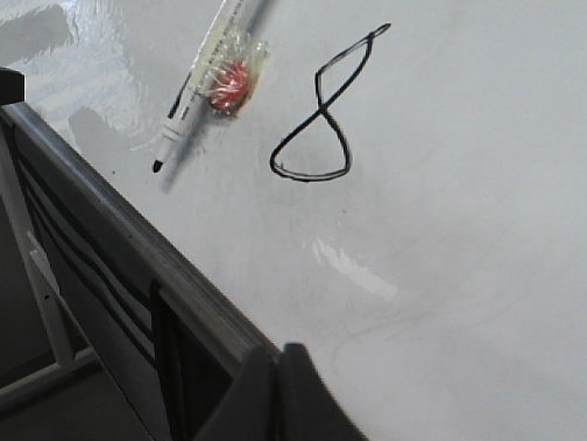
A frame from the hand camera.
Tell me the distance from the camera to point (110, 121).
Answer: 405 millimetres
how far away is point (571, 159) from the camera in this shot
Answer: 210 millimetres
Which one is farther, camera-wise: point (151, 65) or point (395, 245)?
Answer: point (151, 65)
Please tell me the depth of point (419, 243) as seen from the camera.
Answer: 235 millimetres
If you measured straight from point (110, 121) to point (384, 132) with a ruler, what would you get?
Answer: 227 millimetres
Give me the depth of point (384, 132).
Answer: 260 millimetres
What's the camera depth reading for point (358, 98)?
Answer: 275 millimetres
What's the as-the-crow-flies distance from point (571, 159) to point (395, 245)?
Answer: 72 millimetres
